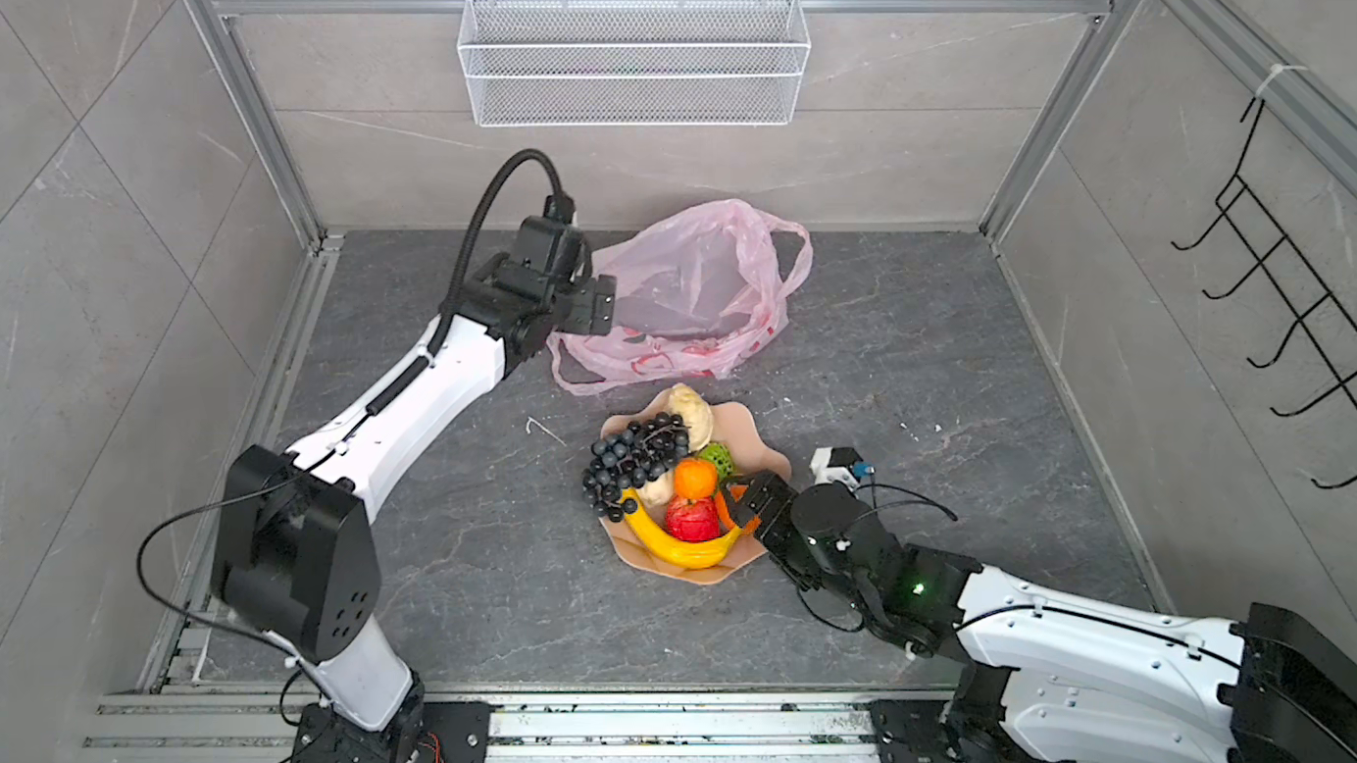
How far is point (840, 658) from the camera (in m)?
0.81
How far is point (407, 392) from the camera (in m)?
0.53
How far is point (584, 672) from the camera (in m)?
0.80
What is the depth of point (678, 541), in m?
0.83
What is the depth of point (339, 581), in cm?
45.5
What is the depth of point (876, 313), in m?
1.12
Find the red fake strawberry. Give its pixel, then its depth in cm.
(690, 518), 83.2 cm
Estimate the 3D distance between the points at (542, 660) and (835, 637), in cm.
33.5
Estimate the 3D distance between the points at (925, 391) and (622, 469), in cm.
47.7
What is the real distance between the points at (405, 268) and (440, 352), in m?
0.67
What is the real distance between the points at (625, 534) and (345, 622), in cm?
42.5
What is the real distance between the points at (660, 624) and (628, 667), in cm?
5.8
